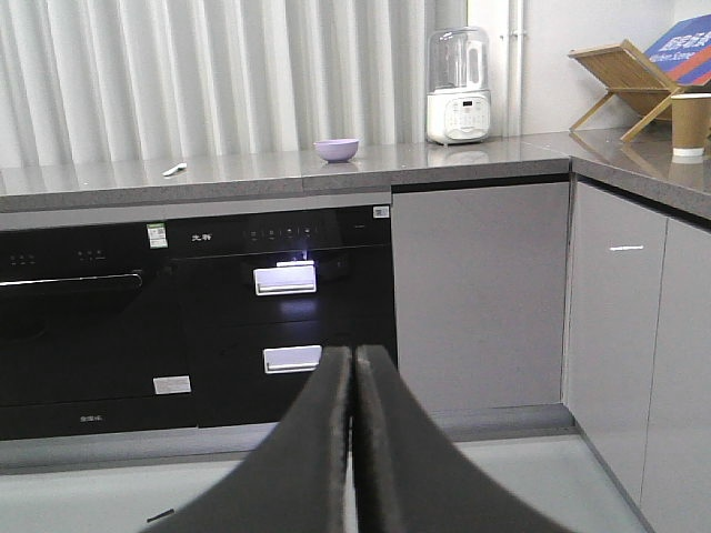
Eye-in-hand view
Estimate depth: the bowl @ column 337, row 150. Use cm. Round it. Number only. 155
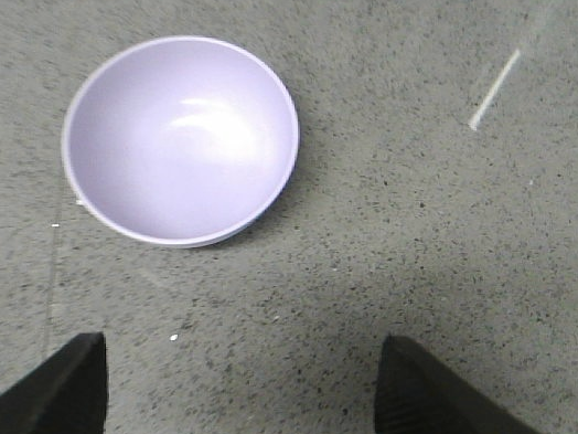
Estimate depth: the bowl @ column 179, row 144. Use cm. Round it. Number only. 36
